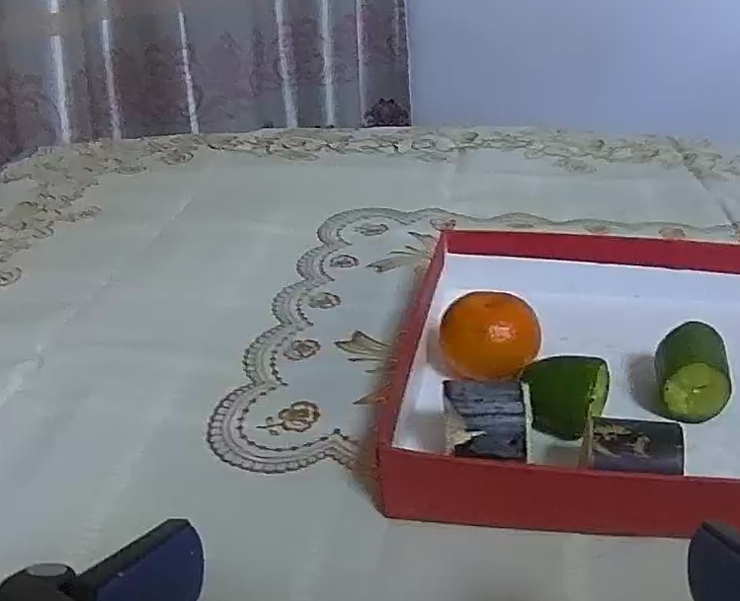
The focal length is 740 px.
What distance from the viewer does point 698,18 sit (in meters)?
1.05

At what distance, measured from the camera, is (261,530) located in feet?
0.83

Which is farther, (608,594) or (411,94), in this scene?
(411,94)

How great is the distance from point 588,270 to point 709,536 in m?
0.28

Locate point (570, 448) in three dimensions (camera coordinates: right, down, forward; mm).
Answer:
(77, 57, 275)

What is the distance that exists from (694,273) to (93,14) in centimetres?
84.7

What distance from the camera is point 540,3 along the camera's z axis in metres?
1.19

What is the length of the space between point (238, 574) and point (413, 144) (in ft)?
1.58

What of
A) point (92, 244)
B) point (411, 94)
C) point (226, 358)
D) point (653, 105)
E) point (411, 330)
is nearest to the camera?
point (411, 330)

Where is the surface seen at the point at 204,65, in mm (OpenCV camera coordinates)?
(-244, -339, 1012)

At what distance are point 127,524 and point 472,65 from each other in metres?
1.20

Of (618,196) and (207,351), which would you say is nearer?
(207,351)

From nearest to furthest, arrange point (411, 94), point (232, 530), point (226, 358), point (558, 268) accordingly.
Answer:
point (232, 530), point (226, 358), point (558, 268), point (411, 94)

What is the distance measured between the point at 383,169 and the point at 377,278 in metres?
0.19

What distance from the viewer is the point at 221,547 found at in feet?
0.81

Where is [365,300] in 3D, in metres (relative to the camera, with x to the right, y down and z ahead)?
(-0.003, 0.000, 0.401)

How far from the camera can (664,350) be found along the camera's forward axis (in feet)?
0.96

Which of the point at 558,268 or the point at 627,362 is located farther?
the point at 558,268

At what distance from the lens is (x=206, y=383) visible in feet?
1.11

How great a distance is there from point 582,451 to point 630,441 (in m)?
0.02

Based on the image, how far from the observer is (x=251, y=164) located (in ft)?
2.05

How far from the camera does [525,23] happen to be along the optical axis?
121.6 centimetres

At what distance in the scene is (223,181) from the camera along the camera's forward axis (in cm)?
59.3
